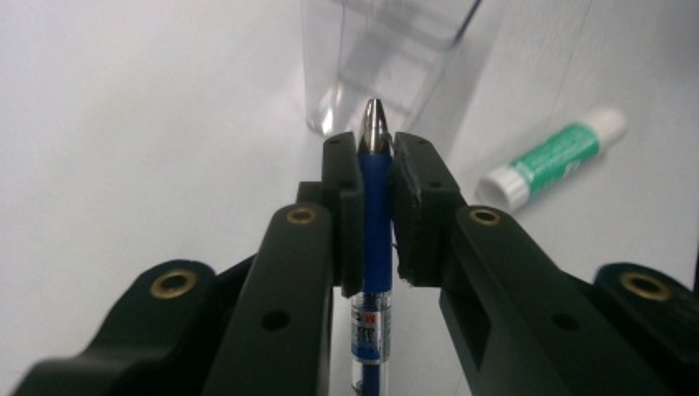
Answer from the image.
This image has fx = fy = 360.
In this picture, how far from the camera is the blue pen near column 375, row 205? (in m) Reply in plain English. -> From the viewpoint of this photo, the blue pen near column 375, row 205 is 0.094 metres away.
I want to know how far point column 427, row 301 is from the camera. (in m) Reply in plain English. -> The z-distance from the camera to point column 427, row 301 is 0.191 metres.
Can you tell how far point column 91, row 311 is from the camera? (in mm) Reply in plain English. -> Looking through the camera, point column 91, row 311 is about 175 millimetres away.
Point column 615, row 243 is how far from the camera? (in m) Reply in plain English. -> Point column 615, row 243 appears at a camera distance of 0.213 metres.
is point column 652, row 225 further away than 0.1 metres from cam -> Yes
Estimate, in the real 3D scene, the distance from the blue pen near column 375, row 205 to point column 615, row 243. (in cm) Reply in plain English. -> The 3D distance between the blue pen near column 375, row 205 and point column 615, row 243 comes to 19.5 centimetres.
